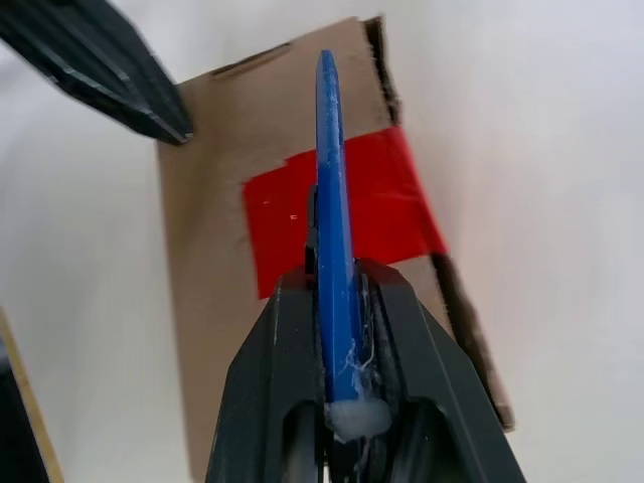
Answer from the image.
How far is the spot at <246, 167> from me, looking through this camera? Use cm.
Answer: 13.6 centimeters
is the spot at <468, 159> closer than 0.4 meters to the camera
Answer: yes
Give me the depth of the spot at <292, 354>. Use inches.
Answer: 2.4 inches
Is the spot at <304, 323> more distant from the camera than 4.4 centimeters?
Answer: yes
